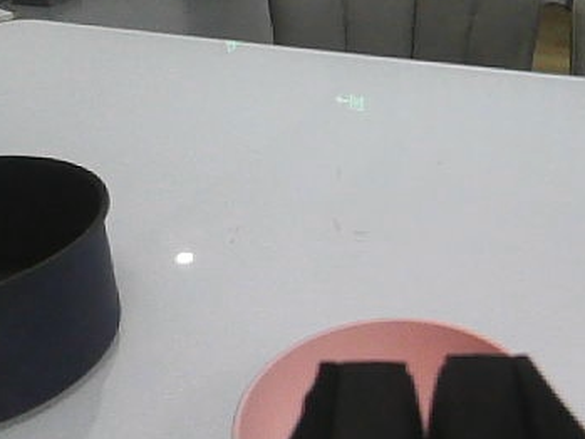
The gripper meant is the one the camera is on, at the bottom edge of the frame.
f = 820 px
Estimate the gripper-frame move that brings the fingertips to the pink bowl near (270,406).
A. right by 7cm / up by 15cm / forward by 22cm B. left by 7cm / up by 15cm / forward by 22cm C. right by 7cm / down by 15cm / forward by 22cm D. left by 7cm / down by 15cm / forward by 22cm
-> D.
